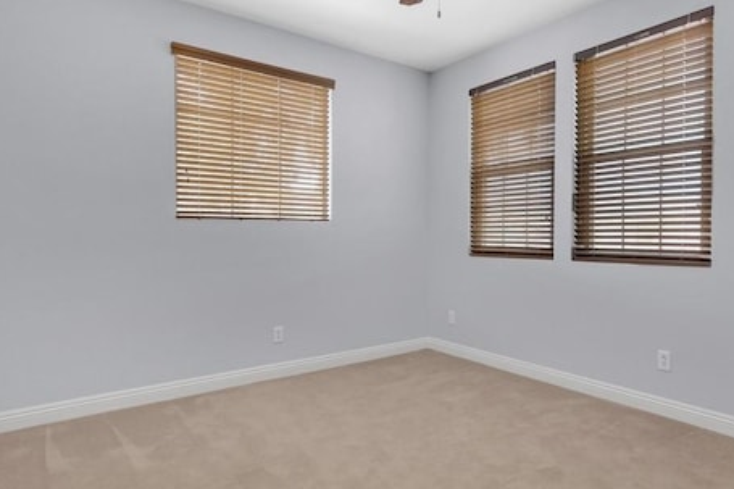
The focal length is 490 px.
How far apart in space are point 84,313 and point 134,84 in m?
1.45

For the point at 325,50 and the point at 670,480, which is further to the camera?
the point at 325,50

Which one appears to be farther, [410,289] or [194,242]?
[410,289]

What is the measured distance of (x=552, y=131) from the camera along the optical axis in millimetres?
3555

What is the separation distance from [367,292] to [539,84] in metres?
2.22

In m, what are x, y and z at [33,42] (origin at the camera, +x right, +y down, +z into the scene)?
(-1.88, -1.14, 2.93)

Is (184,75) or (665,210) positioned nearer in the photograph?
(665,210)

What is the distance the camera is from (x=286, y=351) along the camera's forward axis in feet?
12.7

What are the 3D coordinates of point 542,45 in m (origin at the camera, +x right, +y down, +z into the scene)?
(1.33, -1.50, 3.58)

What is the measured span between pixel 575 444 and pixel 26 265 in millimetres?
3168

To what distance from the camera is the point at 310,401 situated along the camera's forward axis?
3.28m

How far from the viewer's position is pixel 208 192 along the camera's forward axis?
3.51 metres

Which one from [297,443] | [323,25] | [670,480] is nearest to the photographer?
[670,480]

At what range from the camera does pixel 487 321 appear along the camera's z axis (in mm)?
4083

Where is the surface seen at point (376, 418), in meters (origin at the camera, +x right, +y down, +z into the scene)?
(0.07, 1.04, 2.94)

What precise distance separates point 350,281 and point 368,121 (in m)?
1.40

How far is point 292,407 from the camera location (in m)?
3.17

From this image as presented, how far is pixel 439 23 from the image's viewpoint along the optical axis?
359 centimetres

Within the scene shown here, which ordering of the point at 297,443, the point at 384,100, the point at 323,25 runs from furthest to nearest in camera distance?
the point at 384,100, the point at 323,25, the point at 297,443

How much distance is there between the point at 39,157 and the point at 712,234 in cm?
384

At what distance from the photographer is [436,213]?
182 inches

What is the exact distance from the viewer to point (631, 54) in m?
3.03

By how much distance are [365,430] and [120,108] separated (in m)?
2.46
